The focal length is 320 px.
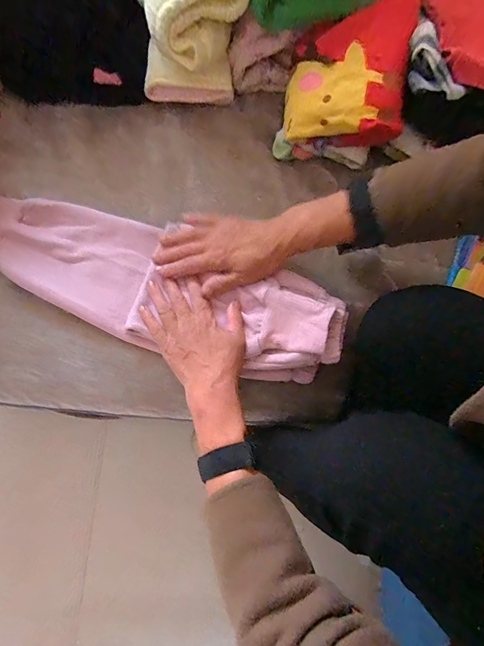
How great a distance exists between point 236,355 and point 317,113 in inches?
12.47

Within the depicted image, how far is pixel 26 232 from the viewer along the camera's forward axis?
0.423m

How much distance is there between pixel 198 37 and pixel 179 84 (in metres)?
0.063

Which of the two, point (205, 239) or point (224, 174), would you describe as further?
point (224, 174)

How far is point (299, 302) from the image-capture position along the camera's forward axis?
1.287 ft

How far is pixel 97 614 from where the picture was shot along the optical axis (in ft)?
1.976

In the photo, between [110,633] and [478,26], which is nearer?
[478,26]

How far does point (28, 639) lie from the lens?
1.816 ft

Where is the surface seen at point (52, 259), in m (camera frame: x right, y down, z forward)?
(-0.249, -0.079, 0.421)

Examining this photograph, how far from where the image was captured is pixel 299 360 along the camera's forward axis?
377 mm

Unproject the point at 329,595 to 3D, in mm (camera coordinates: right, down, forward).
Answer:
(66, 208, 226)

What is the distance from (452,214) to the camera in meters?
0.324

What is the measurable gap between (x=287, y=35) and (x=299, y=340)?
0.390m

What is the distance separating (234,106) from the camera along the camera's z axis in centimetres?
53.0

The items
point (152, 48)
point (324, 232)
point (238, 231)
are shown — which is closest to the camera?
point (324, 232)

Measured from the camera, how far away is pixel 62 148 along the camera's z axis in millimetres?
495

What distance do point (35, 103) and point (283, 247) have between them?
0.443 m

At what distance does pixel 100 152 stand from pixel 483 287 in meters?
0.565

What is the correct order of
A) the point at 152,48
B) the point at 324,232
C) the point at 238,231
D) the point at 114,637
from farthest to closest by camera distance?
1. the point at 114,637
2. the point at 152,48
3. the point at 238,231
4. the point at 324,232

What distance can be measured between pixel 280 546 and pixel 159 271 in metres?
0.334

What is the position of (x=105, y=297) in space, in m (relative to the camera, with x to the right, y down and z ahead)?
(-0.177, -0.028, 0.414)

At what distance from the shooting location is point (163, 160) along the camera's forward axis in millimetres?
493

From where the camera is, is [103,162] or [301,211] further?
[103,162]
